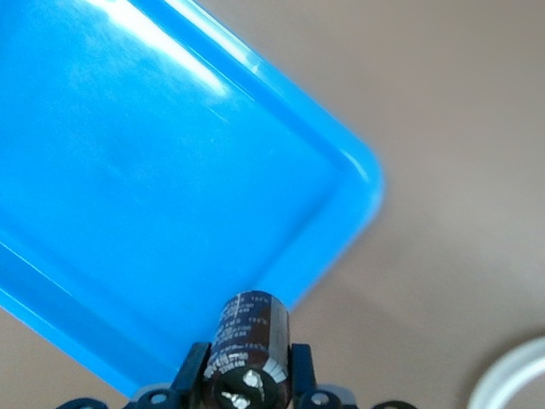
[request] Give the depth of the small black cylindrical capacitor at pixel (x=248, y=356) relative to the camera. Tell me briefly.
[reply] I'd say 13.3 cm.
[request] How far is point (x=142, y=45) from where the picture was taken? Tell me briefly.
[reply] Around 30.1 cm.
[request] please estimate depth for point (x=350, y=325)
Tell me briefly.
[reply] Approximately 33.2 cm.
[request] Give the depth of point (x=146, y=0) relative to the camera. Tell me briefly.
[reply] 28.6 cm, roughly.
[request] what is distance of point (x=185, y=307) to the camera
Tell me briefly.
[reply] Looks like 33.3 cm.
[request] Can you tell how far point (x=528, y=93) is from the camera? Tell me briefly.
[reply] Point (x=528, y=93) sits about 29.6 cm away.
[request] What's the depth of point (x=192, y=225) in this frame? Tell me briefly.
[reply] Roughly 32.2 cm from the viewpoint.
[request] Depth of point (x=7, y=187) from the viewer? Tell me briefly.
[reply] 32.3 cm.
